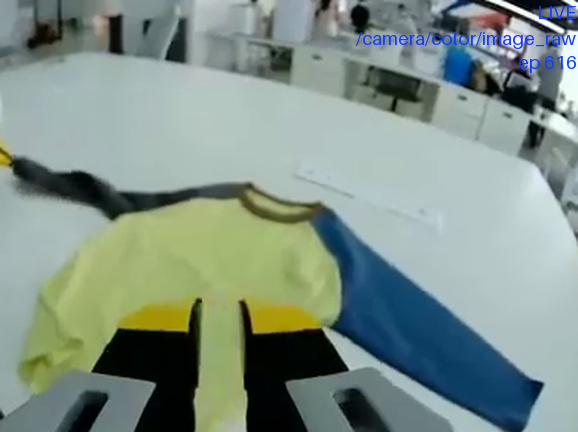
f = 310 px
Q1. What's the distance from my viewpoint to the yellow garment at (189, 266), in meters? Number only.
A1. 0.371

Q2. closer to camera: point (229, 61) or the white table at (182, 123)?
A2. white table at (182, 123)

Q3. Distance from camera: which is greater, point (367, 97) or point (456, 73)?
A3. point (367, 97)

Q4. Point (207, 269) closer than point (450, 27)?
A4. yes

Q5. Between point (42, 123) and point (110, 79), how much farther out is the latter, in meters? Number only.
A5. 0.371

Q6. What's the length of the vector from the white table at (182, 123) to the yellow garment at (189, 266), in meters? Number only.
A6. 0.468

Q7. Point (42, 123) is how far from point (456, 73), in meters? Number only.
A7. 2.548

